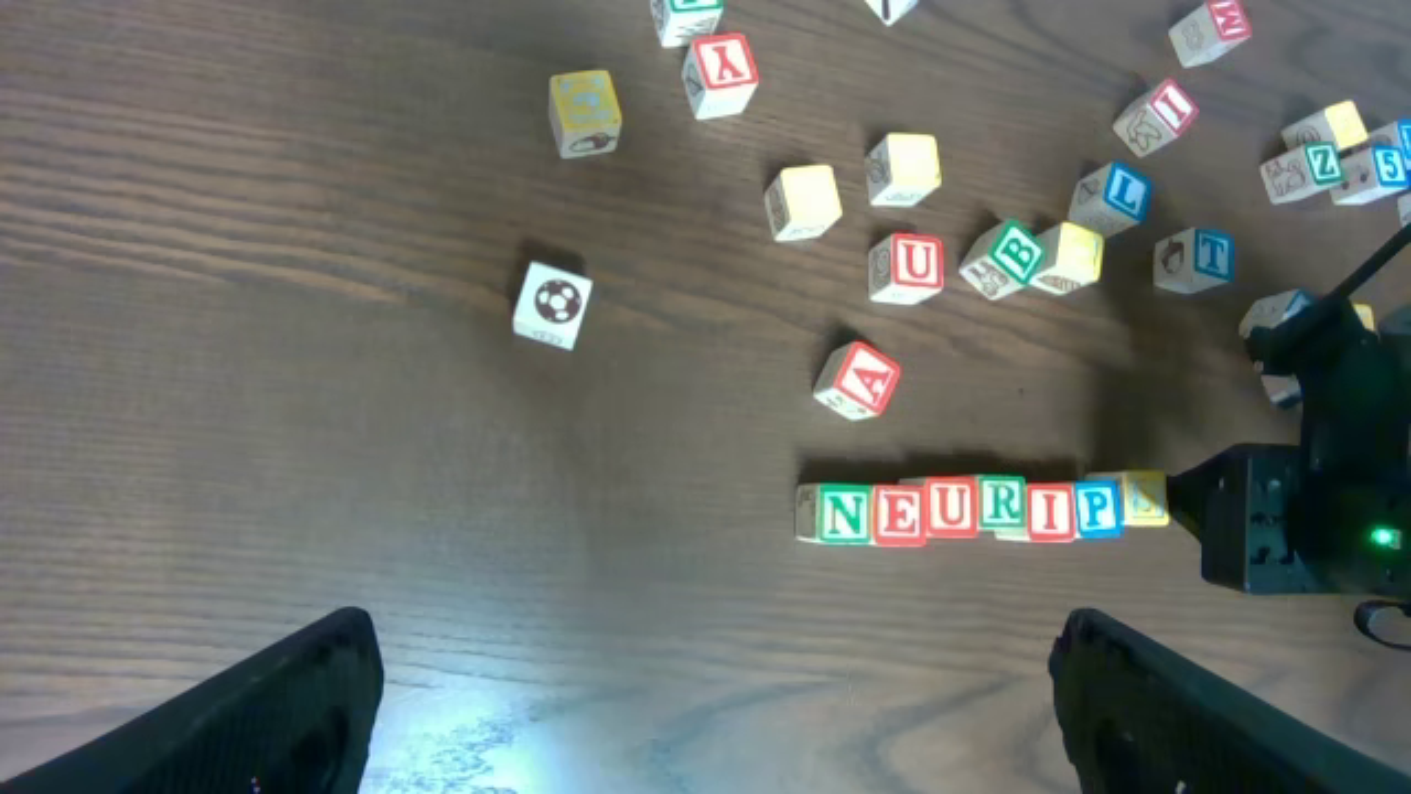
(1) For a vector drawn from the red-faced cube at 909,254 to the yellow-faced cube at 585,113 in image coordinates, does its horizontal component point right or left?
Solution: Left
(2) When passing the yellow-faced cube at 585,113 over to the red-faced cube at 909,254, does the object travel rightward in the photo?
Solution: Yes
